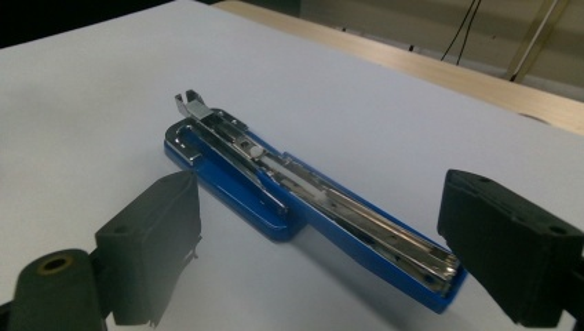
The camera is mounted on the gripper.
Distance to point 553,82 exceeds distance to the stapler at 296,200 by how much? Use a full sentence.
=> The offset in depth of point 553,82 relative to the stapler at 296,200 is 37.6 inches.
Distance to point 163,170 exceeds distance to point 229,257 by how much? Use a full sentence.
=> The offset in depth of point 163,170 relative to point 229,257 is 2.0 inches.
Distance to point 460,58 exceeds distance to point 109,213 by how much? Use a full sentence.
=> The offset in depth of point 460,58 relative to point 109,213 is 41.3 inches.
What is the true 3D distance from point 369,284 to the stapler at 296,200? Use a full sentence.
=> A straight line from point 369,284 to the stapler at 296,200 would be 2.3 inches long.
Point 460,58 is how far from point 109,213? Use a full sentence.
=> Point 460,58 lies at a distance from point 109,213 of about 55.8 inches.
